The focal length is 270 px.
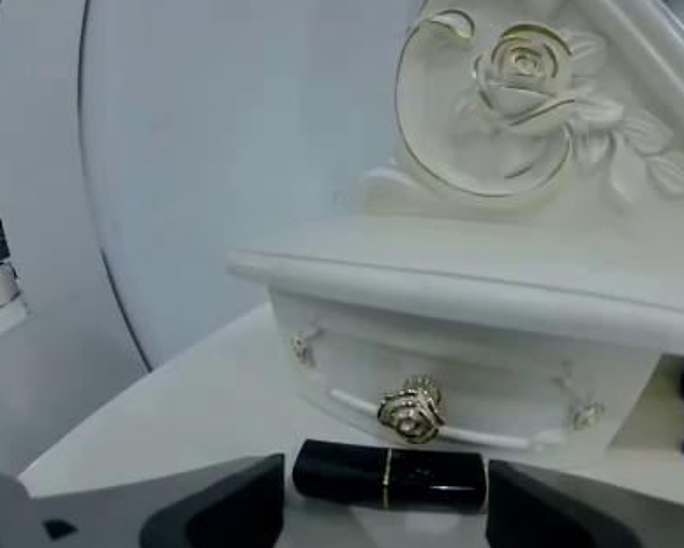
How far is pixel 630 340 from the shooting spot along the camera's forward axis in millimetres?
49

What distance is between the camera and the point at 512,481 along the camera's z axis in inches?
1.94

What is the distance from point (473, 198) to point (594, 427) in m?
0.15

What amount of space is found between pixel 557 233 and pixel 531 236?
0.087ft

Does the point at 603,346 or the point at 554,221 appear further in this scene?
the point at 554,221

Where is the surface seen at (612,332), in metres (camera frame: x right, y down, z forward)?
(0.076, 0.013, 0.052)

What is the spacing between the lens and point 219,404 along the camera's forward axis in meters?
0.16

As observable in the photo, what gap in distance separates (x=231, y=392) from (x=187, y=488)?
12.8 centimetres

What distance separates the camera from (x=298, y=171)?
27.9 centimetres

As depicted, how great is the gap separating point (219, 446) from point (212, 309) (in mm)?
358

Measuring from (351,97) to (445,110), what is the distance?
0.10 metres

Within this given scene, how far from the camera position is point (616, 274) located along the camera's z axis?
72mm

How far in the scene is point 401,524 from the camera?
0.07m

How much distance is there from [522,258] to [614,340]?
49mm

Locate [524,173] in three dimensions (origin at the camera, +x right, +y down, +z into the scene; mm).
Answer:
(114, -71, 149)

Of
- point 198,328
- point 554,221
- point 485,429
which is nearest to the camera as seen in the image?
point 485,429

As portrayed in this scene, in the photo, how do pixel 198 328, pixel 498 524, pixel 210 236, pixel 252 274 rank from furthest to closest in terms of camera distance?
pixel 198 328
pixel 210 236
pixel 252 274
pixel 498 524

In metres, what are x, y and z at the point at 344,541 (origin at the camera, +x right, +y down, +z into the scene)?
(-0.003, 0.100, 0.070)

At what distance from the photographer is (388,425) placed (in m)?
0.09

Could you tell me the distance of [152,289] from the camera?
1.835 ft

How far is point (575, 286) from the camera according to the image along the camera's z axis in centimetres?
6.5

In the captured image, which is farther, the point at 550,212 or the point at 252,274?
the point at 550,212

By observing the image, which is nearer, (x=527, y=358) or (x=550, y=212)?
(x=527, y=358)
